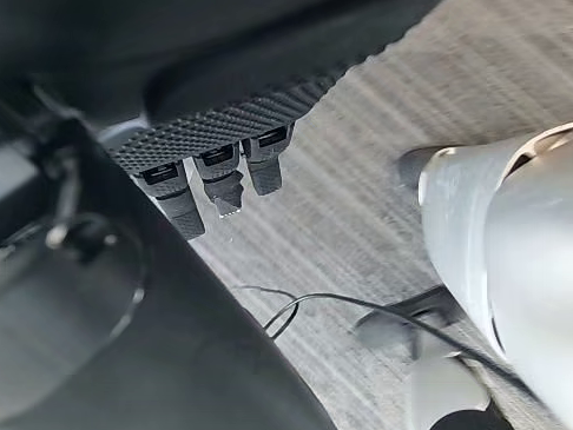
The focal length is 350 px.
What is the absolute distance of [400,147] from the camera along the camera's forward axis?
23.03 inches

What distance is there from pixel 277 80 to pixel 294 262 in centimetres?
58.6

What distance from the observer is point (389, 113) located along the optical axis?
22.91 inches

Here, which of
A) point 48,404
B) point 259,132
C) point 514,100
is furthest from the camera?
point 514,100

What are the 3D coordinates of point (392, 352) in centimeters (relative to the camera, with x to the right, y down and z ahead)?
(18.5, 24.3, 63.8)

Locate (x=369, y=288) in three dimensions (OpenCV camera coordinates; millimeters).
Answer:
(144, 127, 627)

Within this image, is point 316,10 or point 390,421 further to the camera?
point 390,421

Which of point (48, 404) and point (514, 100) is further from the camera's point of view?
point (514, 100)

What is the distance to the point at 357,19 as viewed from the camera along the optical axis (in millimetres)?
65

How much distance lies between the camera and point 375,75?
57.9 cm

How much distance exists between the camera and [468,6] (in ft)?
1.82

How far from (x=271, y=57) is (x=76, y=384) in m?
0.07

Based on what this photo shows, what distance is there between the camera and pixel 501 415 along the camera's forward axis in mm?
324

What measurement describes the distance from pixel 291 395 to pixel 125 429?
0.04 meters

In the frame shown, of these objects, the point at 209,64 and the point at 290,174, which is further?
the point at 290,174

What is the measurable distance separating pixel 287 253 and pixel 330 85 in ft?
1.88

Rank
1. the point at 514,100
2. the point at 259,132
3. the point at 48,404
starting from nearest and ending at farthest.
the point at 48,404
the point at 259,132
the point at 514,100

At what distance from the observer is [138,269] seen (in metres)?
0.06

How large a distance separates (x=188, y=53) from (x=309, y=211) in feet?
1.87

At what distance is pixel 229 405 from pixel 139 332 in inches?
1.01

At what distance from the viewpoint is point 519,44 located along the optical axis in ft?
1.82

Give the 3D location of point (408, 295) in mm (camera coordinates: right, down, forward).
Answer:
(205, 135, 615)

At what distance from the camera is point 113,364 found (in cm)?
6.2
